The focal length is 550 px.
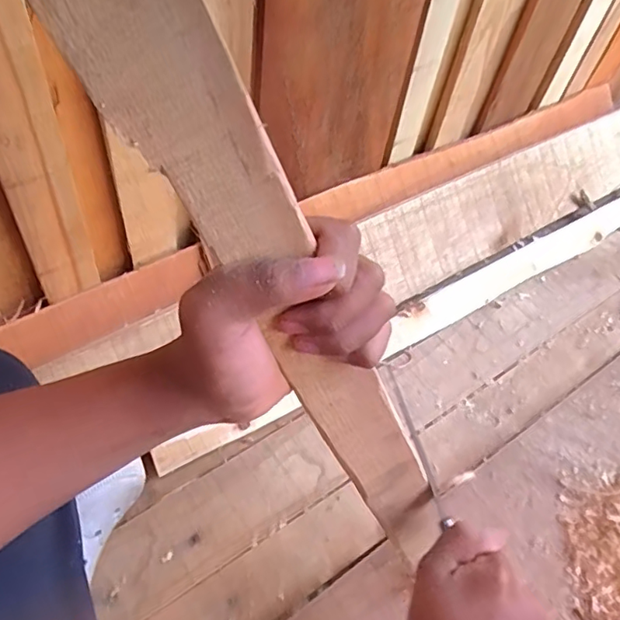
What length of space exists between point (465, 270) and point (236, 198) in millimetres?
603

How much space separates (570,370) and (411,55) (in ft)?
1.42

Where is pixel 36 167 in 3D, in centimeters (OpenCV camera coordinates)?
(-22.4, -11.7, 42.6)

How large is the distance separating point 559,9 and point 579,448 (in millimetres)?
581

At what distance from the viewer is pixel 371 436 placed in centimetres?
34.5

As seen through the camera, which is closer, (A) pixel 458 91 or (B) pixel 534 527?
(B) pixel 534 527

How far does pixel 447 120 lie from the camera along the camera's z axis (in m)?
0.78

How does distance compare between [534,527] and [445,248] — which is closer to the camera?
[534,527]

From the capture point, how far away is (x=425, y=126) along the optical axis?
29.61 inches

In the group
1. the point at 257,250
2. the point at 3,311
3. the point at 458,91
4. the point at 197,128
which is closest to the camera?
the point at 197,128

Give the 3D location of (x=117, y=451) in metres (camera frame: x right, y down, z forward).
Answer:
(-0.100, 0.073, 0.277)

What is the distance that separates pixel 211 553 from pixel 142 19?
1.607 ft

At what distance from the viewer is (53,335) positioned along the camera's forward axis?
0.54 m

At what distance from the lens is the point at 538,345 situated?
0.74 m

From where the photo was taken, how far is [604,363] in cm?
72.6

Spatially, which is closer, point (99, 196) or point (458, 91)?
point (99, 196)

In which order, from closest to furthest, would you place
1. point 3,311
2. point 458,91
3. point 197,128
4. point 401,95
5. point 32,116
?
1. point 197,128
2. point 32,116
3. point 3,311
4. point 401,95
5. point 458,91

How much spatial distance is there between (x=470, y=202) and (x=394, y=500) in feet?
1.63

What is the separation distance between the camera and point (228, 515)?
55.1 centimetres

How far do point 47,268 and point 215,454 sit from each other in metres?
0.26

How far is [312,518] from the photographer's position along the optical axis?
0.56 metres

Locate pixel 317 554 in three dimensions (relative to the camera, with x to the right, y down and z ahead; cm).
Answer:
(0.6, 23.8, 54.3)

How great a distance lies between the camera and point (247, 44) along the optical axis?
485 mm
